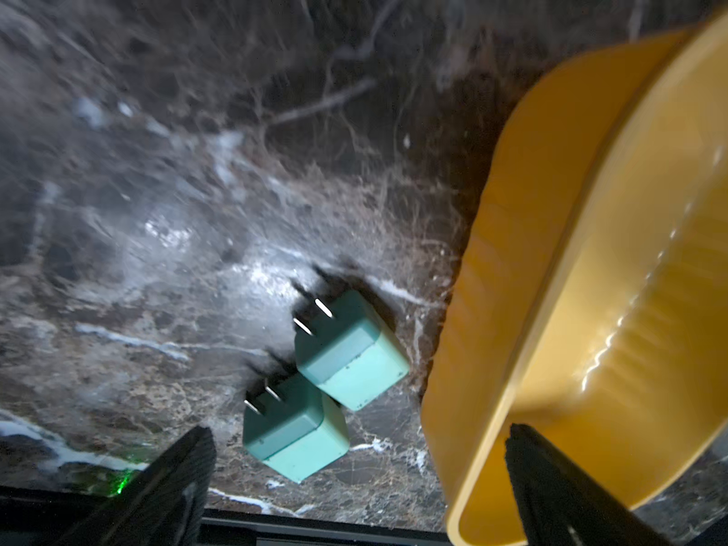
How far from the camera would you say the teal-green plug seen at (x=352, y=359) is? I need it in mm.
Roughly 141 mm from the viewpoint.
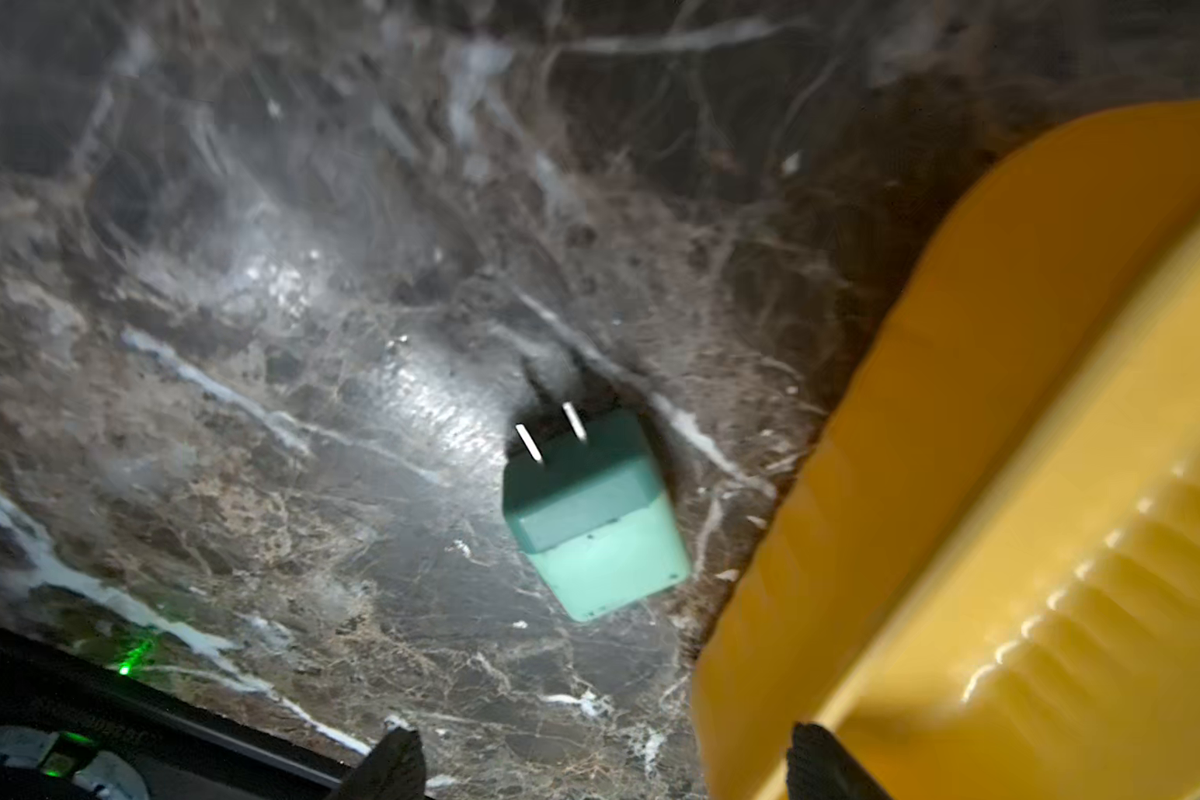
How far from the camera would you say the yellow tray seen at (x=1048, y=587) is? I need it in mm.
Roughly 211 mm from the viewpoint.
